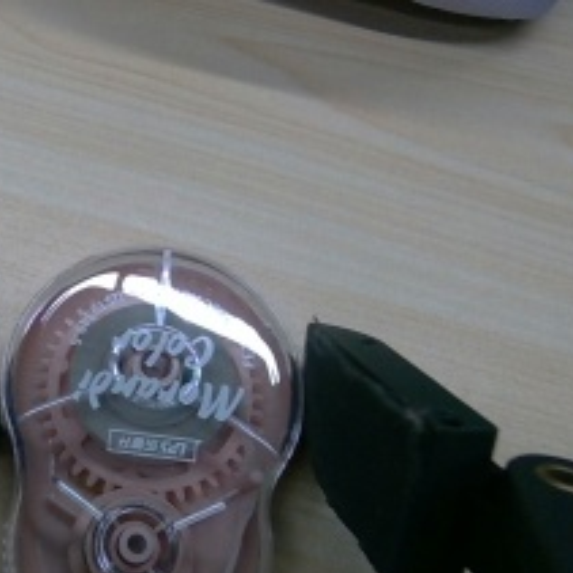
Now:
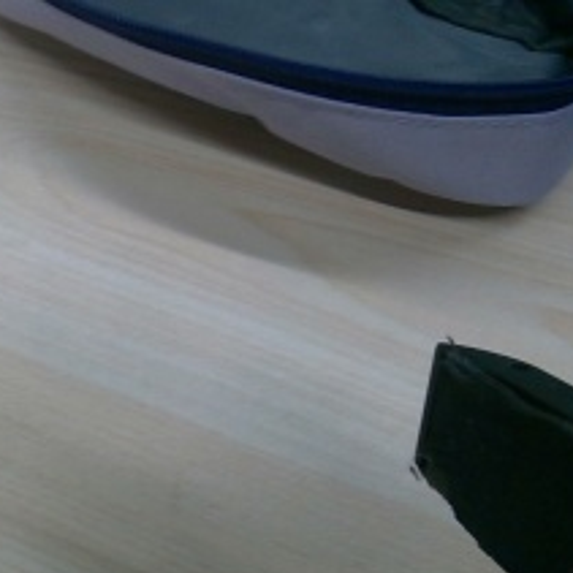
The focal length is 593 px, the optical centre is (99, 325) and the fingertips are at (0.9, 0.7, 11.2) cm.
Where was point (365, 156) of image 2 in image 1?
out of view
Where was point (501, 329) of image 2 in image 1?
[516, 145]
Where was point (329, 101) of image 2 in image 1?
out of view
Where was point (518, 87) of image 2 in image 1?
out of view
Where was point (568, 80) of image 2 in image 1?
out of view
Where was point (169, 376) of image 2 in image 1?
[166, 201]
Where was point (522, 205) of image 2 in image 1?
[525, 22]
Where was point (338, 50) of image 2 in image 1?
out of view
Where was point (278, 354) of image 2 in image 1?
[284, 175]
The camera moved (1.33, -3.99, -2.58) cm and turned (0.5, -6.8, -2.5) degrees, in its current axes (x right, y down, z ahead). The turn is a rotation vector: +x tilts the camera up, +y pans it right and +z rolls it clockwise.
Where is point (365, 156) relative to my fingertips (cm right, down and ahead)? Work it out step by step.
In image 1: out of view, so can't triangulate
Estimated depth: about 16.1 cm
Right of the camera = (x - centre x) * depth / focal length = (365 - 99) * 16.1 / 593 = 7.2 cm
Down from the camera = (y - centre y) * depth / focal length = (156 - 325) * 16.1 / 593 = -4.6 cm
From the fingertips = (right, down, depth) - fingertips = (7.2, -4.6, 16.1) - (0.9, 0.7, 11.2) = (6.3, -5.3, 4.9) cm
Would closing now pinch that exact spot? no
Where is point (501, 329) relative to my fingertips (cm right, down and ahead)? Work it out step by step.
In image 1: (516, 145)
Lens distortion: small
Without the rotation = (516, 145) rotated by (-0.5, 6.8, 2.5) degrees = (638, 155)
Disparity in y = 155 - 329 = -174 px
Pixels from centre = 155 - 325 = -170 px
Depth = (focal length * move down - pixels from centre * move ahead) / disparity = (593 * (-3.99) - (-170) * (-2.58)) / (-174) = (-2366.07 - 438.6) / (-174) = -2804.67 / (-174) = 16.1 cm
Right of the camera = (x - centre x) * depth / focal length = (501 - 99) * 16.1 / 593 = 10.9 cm
Down from the camera = (y - centre y) * depth / focal length = (329 - 325) * 16.1 / 593 = 0.1 cm
From the fingertips = (right, down, depth) - fingertips = (10.9, 0.1, 16.1) - (0.9, 0.7, 11.2) = (10.0, -0.6, 4.9) cm
Would closing now pinch that exact spot? no
